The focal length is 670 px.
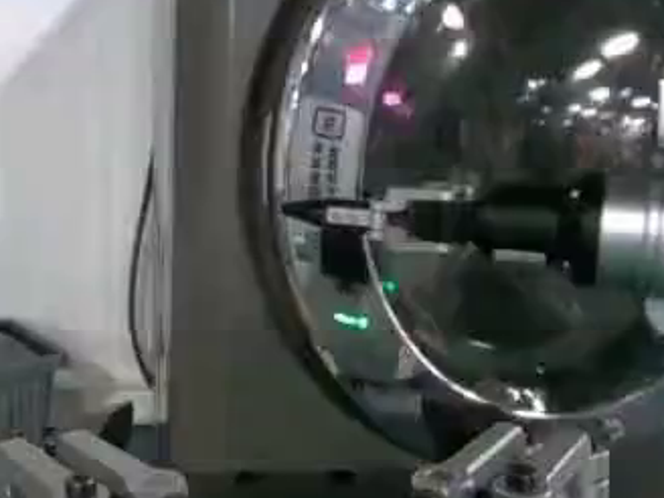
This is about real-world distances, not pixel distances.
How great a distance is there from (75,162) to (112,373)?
38.4 cm

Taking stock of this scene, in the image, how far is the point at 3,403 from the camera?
86.6 centimetres

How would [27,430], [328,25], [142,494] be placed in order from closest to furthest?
[142,494] → [328,25] → [27,430]

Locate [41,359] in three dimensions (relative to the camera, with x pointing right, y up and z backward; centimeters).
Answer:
(-40.2, -15.3, -88.1)

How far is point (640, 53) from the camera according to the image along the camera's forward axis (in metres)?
0.614

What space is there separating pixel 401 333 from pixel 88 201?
801 mm

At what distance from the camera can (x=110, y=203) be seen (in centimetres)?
117.3

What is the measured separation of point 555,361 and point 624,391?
58mm

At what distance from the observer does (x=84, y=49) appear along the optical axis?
1147 mm

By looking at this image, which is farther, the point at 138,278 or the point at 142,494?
the point at 138,278

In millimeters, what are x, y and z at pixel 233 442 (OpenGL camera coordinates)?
(-86, -166, -567)

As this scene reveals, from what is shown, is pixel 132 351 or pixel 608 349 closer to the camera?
pixel 608 349

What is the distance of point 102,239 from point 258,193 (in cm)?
72.4

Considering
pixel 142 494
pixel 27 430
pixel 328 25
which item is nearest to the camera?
pixel 142 494

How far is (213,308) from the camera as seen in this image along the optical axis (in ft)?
1.822

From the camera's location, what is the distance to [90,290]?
1160 millimetres

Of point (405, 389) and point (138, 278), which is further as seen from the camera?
point (138, 278)

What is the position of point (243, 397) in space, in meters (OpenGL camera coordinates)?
(-0.077, -0.127, -0.566)

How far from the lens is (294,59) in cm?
52.3

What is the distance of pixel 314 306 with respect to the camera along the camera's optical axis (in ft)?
1.760

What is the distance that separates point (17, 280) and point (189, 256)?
72.8 centimetres

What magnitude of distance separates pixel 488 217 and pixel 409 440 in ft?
0.739

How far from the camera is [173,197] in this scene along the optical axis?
21.16 inches
